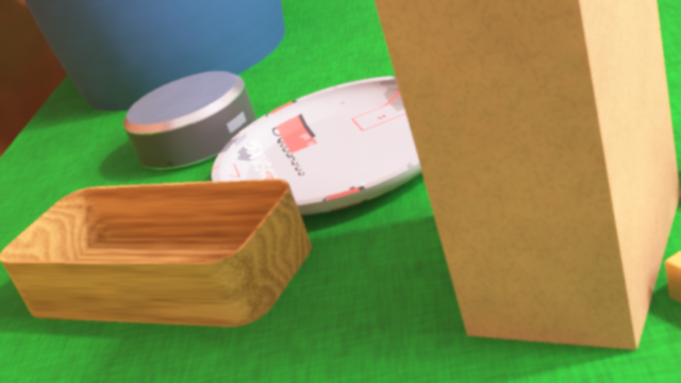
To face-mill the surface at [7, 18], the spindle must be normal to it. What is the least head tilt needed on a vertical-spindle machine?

90°

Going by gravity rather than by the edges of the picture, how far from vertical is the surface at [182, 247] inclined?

90°

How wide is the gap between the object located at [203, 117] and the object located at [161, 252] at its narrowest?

0.073 m

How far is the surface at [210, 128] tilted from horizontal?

90°

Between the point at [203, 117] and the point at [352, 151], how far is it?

0.105 m

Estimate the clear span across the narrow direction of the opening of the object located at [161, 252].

0.068 m

